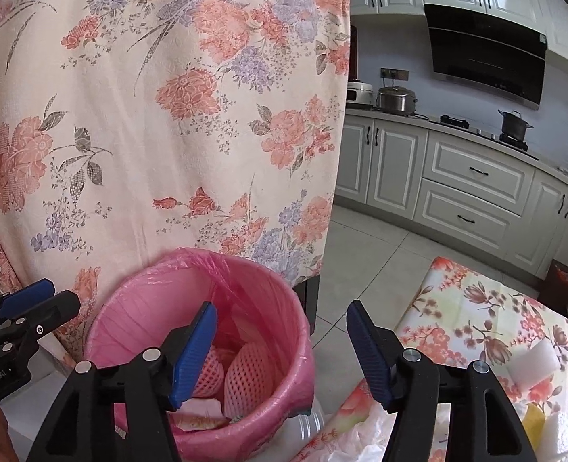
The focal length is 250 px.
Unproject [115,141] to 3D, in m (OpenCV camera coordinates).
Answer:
(-0.198, -0.109, 0.232)

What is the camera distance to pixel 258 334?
34.2 centimetres

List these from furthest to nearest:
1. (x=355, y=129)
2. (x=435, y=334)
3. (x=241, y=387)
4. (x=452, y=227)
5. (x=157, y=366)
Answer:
(x=355, y=129), (x=452, y=227), (x=241, y=387), (x=435, y=334), (x=157, y=366)

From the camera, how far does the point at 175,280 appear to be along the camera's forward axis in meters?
0.31

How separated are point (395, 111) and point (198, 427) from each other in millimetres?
1853

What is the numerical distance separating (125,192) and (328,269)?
47.08 inches

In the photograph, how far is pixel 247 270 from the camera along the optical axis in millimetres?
302

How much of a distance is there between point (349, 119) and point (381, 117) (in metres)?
0.25

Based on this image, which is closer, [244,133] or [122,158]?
[122,158]

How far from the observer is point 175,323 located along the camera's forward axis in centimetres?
32.9

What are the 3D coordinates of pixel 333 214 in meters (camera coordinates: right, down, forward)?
(0.383, -0.131, 1.892)

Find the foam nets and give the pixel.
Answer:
(250, 372)

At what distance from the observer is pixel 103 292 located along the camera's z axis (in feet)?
0.86

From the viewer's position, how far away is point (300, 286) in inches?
27.68

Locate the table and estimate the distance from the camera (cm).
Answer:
(482, 313), 28.3 cm

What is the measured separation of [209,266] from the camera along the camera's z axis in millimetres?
307

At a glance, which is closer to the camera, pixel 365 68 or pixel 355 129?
pixel 355 129

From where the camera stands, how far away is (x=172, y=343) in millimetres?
81

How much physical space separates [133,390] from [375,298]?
1226mm
